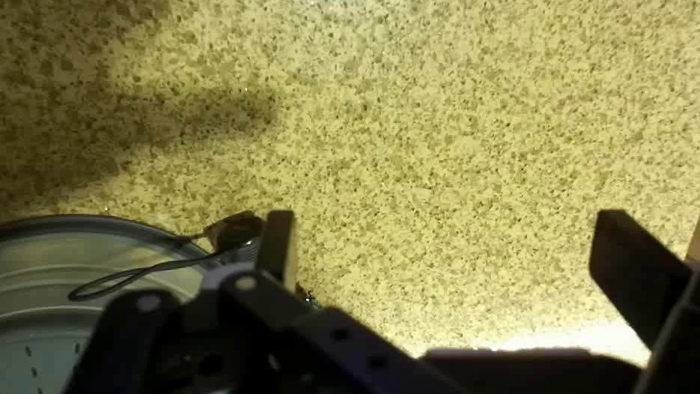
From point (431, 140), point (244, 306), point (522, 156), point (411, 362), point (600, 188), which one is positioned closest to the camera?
point (411, 362)

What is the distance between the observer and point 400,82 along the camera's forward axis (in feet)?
1.240

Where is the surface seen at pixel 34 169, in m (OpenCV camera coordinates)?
(-0.197, -0.017, 0.340)

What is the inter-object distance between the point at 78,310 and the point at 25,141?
0.108m

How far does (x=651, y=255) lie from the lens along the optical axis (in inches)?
5.24

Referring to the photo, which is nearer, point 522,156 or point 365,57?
point 365,57

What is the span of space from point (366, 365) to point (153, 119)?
299 millimetres

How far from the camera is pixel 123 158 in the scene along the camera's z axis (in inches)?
13.82

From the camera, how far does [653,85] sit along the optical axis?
17.05 inches

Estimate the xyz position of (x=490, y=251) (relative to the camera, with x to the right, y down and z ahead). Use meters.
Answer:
(0.117, 0.045, 0.462)

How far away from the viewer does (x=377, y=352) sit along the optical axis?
0.089 metres

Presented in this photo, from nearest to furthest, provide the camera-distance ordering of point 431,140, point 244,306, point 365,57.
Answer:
1. point 244,306
2. point 365,57
3. point 431,140

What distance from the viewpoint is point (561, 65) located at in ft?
1.328

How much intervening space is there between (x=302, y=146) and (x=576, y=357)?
29.8 cm

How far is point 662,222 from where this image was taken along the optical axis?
1.639 feet

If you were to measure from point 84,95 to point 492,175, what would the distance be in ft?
0.962

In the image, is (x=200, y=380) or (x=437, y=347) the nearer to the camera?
(x=200, y=380)

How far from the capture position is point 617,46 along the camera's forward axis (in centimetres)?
41.0

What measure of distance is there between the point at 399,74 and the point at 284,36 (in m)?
0.084

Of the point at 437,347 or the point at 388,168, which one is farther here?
the point at 437,347

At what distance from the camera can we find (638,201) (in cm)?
48.1

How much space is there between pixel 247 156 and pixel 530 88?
213 mm

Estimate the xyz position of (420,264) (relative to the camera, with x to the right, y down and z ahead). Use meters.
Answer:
(0.057, 0.054, 0.449)
